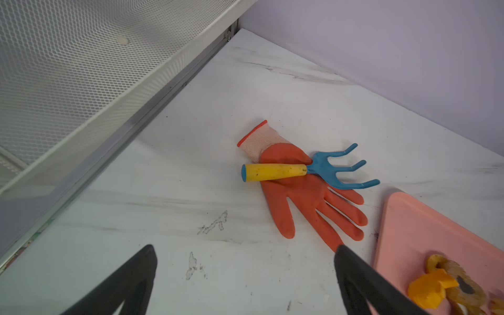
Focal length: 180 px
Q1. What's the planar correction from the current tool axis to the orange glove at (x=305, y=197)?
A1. Right: 8.6 cm, down: 8.2 cm

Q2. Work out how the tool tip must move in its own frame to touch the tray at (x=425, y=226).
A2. Right: 28.6 cm, down: 13.6 cm, forward: 14.2 cm

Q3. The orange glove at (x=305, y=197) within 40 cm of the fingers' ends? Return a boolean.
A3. True

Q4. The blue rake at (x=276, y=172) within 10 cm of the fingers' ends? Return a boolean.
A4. False

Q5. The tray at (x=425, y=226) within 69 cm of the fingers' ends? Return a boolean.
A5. True

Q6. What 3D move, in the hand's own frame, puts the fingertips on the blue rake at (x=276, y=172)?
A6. Right: 4.2 cm, down: 5.2 cm, forward: 16.2 cm

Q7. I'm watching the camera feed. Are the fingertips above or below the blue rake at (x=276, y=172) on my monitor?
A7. Below

